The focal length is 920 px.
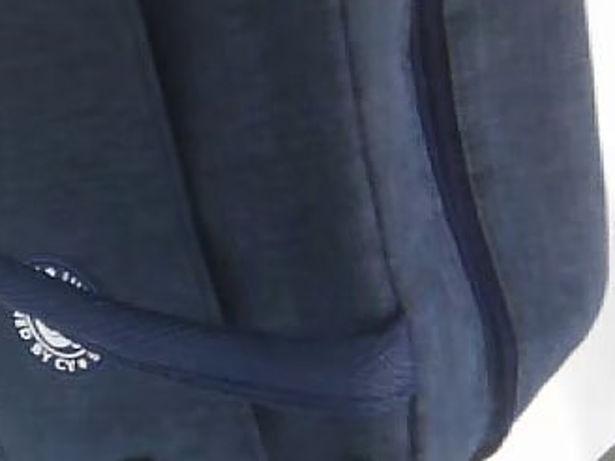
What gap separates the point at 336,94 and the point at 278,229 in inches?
1.26

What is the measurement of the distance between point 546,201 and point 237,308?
0.335 feet

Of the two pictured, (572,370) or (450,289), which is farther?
(572,370)

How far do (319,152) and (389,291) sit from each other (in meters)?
0.033

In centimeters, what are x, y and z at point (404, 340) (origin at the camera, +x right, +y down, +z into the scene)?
(2.1, 2.4, 20.0)

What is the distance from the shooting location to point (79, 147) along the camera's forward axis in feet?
0.702

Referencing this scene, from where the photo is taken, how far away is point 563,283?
277 mm

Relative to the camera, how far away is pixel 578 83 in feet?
0.905

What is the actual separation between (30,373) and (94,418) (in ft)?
0.082

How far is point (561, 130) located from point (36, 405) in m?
0.177

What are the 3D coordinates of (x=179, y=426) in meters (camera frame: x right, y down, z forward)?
(-0.036, 0.055, 0.252)

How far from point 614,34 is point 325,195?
532 millimetres

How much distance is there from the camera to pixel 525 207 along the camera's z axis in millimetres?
261

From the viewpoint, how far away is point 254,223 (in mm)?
206

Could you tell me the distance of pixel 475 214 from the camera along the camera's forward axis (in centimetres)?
24.6

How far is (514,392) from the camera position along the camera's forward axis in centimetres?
26.2

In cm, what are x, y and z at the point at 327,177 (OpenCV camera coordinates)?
(0.4, -1.1, 19.5)

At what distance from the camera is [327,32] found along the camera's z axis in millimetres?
188

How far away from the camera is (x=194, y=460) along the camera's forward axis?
0.839 ft

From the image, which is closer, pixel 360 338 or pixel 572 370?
pixel 360 338
